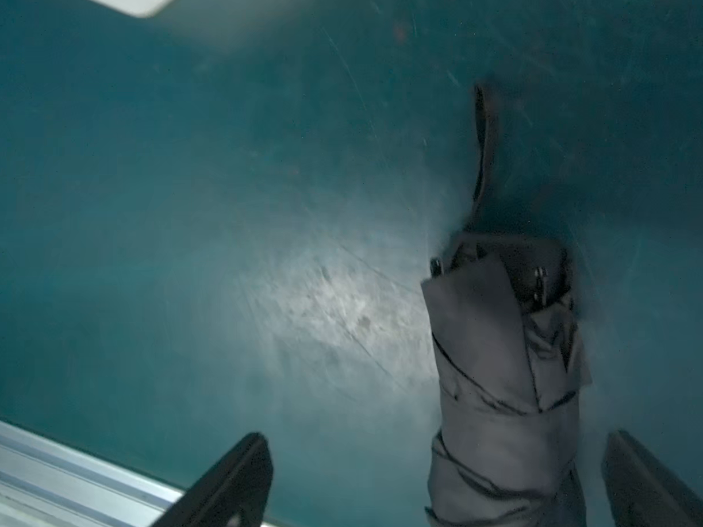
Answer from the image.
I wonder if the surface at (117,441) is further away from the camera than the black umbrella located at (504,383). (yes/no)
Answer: yes
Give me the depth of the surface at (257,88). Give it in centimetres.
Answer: 22 cm
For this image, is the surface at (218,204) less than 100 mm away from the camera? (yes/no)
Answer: no
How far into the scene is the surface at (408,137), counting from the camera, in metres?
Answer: 0.20 m
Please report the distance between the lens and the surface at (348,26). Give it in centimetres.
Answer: 20 cm
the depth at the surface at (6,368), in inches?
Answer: 13 in
